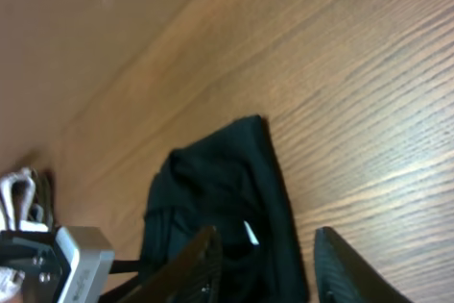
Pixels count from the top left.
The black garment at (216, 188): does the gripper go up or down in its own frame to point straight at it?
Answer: down
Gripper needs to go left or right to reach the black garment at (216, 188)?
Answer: left
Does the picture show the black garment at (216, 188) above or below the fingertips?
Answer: above
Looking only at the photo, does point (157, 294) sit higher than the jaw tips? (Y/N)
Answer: N
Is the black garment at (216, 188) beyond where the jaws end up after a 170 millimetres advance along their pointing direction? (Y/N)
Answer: Y
